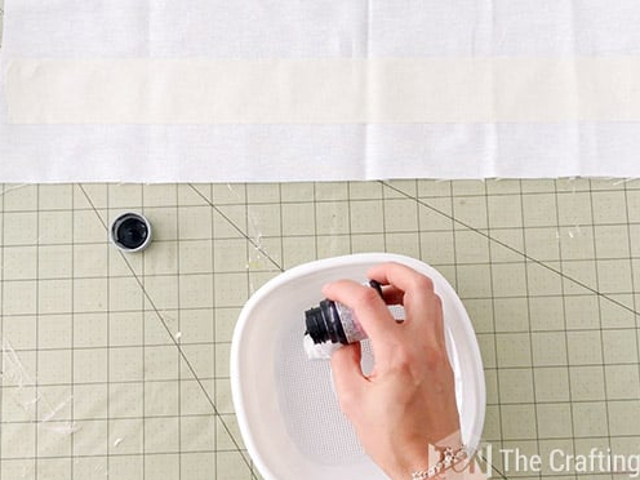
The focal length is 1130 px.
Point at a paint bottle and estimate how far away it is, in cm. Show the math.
Pixel: (334, 321)
Opposite edges: (306, 334), (381, 297)
Size in pixels = sqrt((381 - 306)**2 + (334 - 297)**2) = 84 px
Real size ~ 5.6 cm
Distance from the camera = focal length * real size / size in pixels = 1130 * 5.6 / 84 = 75.3 cm
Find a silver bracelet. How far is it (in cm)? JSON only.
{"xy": [435, 469], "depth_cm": 71.7}
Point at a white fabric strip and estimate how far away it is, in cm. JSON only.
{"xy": [345, 92], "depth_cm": 92.3}
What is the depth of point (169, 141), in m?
0.92
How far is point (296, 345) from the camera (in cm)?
86.9
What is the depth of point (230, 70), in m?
0.92
